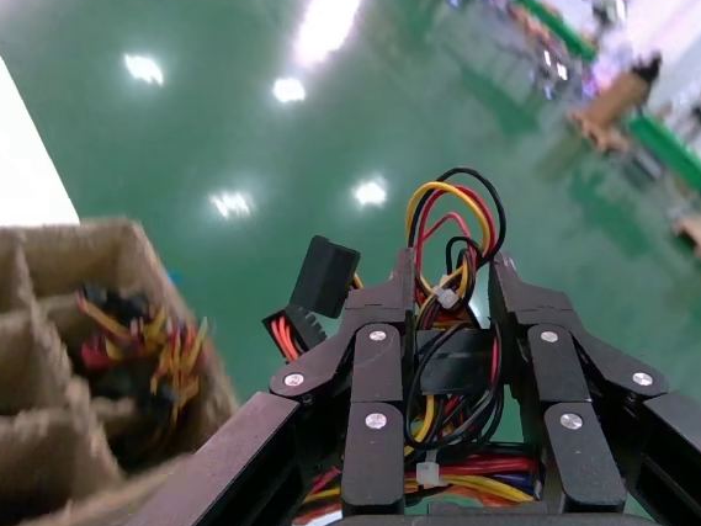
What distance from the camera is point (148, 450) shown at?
488 millimetres

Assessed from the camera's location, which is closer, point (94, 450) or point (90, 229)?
point (94, 450)

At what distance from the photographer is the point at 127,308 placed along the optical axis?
48.3 centimetres

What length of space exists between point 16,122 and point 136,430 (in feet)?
2.20

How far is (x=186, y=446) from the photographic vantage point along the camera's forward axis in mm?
496

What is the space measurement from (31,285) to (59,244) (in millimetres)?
49

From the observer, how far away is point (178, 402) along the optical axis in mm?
438

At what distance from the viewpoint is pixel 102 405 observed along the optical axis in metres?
0.45

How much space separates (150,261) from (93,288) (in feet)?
0.18

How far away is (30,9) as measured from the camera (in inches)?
87.28

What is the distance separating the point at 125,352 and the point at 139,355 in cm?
1.1

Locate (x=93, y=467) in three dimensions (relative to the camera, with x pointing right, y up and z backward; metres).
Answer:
(-0.188, -0.151, -0.421)

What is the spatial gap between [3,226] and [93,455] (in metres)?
0.21

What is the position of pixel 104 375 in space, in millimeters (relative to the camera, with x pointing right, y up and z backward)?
(-212, -98, -496)

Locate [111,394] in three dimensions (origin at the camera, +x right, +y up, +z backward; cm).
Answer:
(-20.4, -11.4, -49.1)

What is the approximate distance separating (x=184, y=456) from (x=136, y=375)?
0.280ft

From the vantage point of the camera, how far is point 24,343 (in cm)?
47.3

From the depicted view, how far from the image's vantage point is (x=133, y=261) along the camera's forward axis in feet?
1.78

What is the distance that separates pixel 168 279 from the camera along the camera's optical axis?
1.717ft
